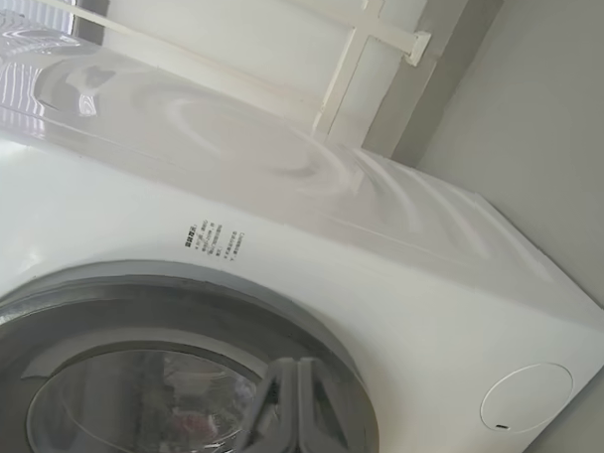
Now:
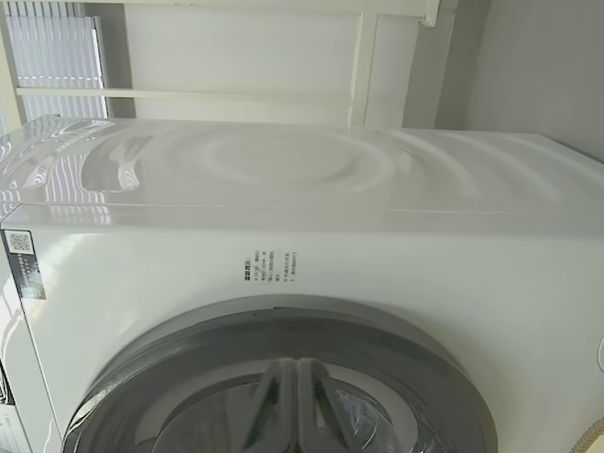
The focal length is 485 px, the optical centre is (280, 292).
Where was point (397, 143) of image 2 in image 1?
[357, 161]
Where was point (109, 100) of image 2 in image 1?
[78, 20]
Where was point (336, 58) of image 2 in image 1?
[319, 61]
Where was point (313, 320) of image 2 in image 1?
[241, 303]
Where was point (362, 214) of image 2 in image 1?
[314, 215]
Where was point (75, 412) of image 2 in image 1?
out of view
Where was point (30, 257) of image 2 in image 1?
out of view
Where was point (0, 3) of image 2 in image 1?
out of view
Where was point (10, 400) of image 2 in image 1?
out of view
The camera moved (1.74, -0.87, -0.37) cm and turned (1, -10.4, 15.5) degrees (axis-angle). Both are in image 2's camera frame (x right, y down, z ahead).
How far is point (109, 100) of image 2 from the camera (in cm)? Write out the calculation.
Match in image 1: (78, 20)
Lens distortion: small
Without the rotation = (78, 20) rotated by (-1, 10.4, -15.5) degrees = (117, 96)
Disparity in x = 117 - 109 = 8 px, too small to triangulate
Depth ≈ 105.8 cm
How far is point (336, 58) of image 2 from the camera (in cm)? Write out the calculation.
Match in image 1: (319, 61)
Lens distortion: small
Without the rotation = (319, 61) rotated by (-1, 10.4, -15.5) degrees = (344, 53)
Disparity in x = 344 - 336 = 8 px, too small to triangulate
Depth ≈ 105.4 cm
